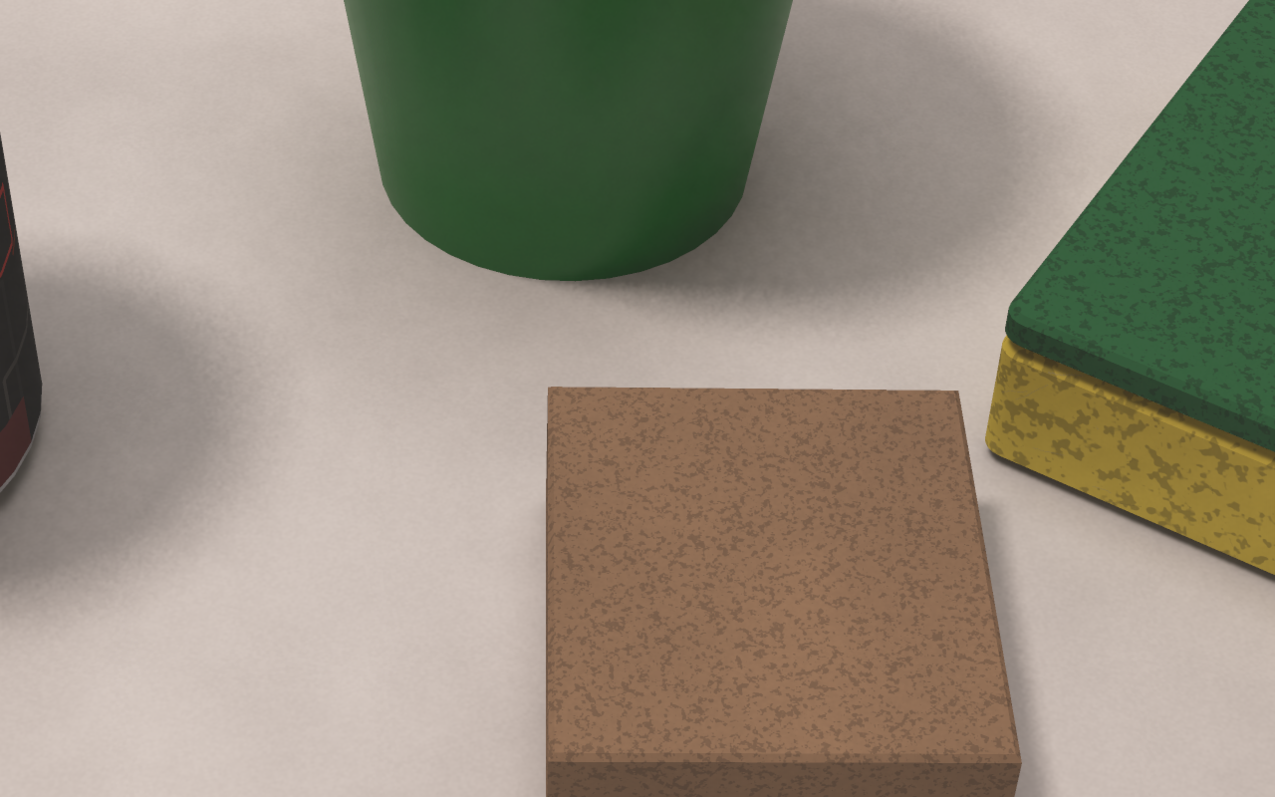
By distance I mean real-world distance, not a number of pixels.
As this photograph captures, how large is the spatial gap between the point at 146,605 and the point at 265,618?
0.057 feet

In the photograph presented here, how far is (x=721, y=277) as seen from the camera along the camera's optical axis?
429 millimetres

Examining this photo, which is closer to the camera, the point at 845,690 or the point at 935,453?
the point at 845,690

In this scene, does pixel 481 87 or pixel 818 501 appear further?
pixel 481 87

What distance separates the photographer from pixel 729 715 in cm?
32.9

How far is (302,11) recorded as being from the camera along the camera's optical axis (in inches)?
18.89

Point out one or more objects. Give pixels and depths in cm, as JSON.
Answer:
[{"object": "box", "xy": [769, 598], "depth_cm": 34.4}]

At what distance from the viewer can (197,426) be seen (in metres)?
0.399

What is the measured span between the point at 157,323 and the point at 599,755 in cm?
13.0

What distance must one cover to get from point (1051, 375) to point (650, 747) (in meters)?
0.095

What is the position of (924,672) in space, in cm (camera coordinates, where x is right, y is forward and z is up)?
(3.7, 33.5, -3.6)

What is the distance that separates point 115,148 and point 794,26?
5.03 inches

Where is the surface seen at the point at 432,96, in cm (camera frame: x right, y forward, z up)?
(-3.2, 40.3, 4.7)

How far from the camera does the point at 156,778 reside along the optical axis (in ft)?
1.145

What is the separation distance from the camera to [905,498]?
35.9cm

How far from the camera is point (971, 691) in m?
0.333

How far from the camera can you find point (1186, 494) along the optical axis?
0.381 metres

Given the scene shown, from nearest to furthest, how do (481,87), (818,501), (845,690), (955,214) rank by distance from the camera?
(845,690) → (818,501) → (481,87) → (955,214)
